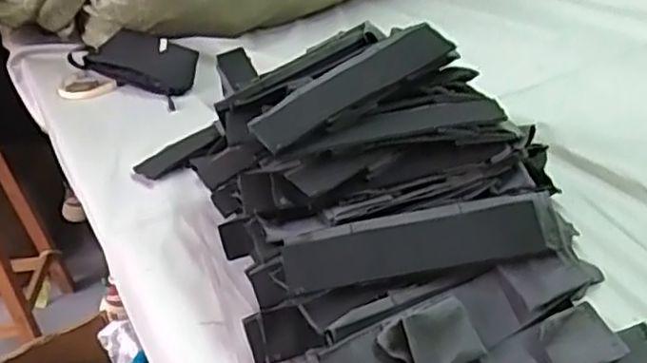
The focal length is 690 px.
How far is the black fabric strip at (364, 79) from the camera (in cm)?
57.8
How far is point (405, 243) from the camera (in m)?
0.496
